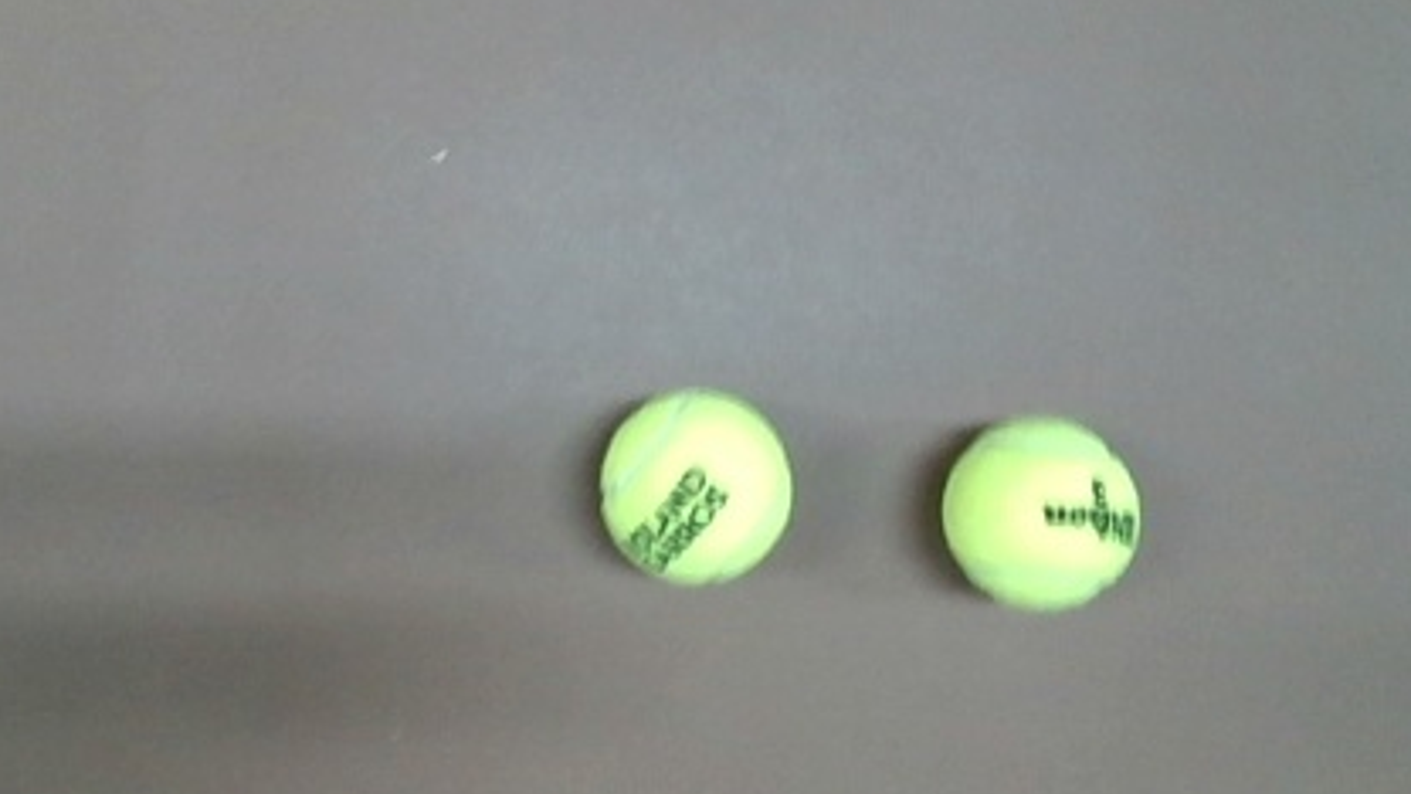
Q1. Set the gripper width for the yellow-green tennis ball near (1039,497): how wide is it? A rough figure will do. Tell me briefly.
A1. That'd be about 66 mm.

